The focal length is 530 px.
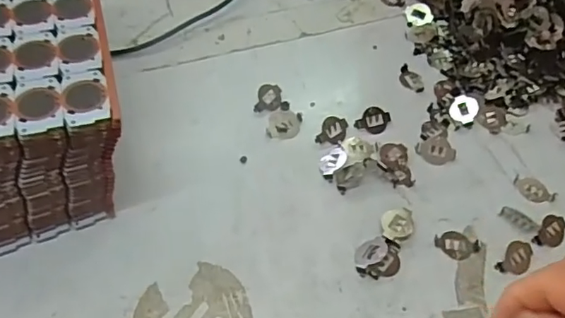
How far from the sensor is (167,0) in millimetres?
373

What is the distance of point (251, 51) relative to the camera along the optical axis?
0.348 m

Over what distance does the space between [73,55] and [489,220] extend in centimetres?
22.4

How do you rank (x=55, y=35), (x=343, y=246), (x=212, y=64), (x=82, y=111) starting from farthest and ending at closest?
(x=212, y=64) → (x=343, y=246) → (x=55, y=35) → (x=82, y=111)

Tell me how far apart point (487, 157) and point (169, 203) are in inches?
7.30

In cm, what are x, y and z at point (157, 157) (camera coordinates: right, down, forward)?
(-7.0, -0.1, 29.5)

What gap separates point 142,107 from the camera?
1.033 ft

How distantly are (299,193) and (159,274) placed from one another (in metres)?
0.084

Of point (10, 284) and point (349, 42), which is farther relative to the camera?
point (349, 42)

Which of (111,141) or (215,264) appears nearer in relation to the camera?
(111,141)

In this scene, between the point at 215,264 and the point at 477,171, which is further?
the point at 477,171

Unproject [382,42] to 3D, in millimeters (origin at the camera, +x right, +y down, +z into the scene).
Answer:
(69, -80, 365)

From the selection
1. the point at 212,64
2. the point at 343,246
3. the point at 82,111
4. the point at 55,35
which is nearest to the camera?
the point at 82,111

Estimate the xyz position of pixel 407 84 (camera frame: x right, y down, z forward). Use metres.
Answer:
(0.082, -0.049, 0.344)

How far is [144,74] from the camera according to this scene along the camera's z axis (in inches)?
12.97

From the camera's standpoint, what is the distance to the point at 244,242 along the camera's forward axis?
0.865 feet

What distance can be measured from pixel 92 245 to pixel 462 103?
23.0 cm

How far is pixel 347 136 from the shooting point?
1.022ft

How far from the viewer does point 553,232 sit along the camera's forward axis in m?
0.279

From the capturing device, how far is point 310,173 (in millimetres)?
293

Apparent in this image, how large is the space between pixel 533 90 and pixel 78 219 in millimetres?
285

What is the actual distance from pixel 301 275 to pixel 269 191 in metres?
0.051

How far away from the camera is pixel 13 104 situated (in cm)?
21.3
